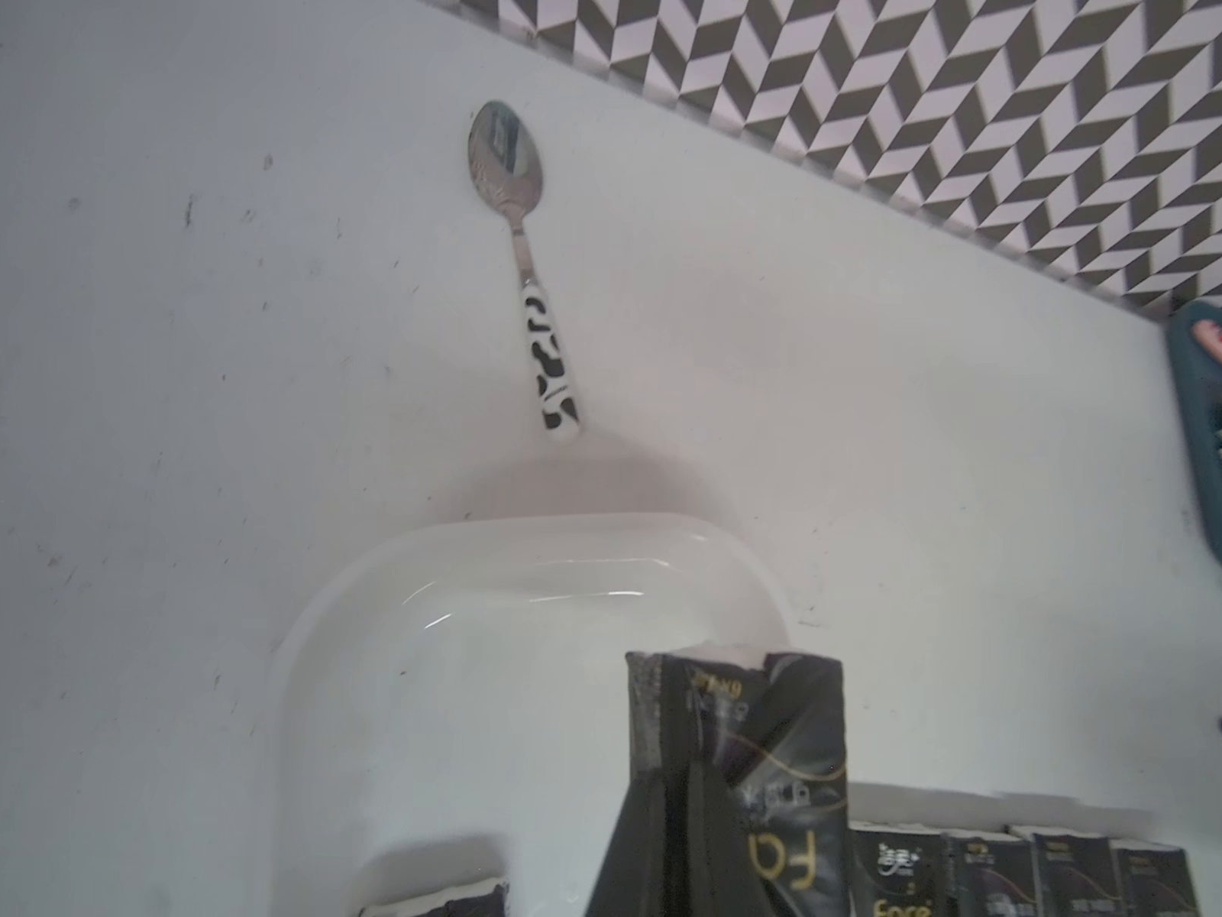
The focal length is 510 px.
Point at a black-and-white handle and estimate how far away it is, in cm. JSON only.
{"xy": [555, 387], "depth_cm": 25.9}
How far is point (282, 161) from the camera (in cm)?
26.3
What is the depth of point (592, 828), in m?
0.207
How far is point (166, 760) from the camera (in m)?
0.182
